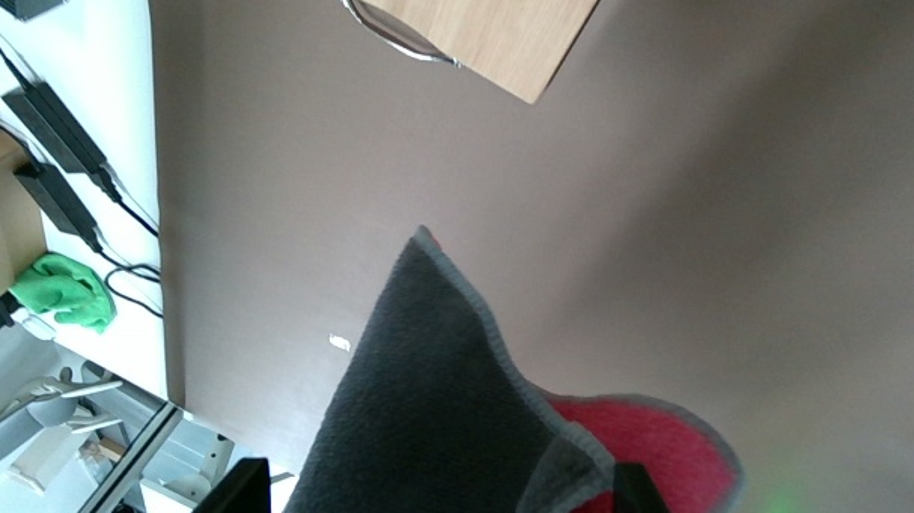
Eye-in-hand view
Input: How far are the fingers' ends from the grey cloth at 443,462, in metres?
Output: Around 0.003m, I'd say.
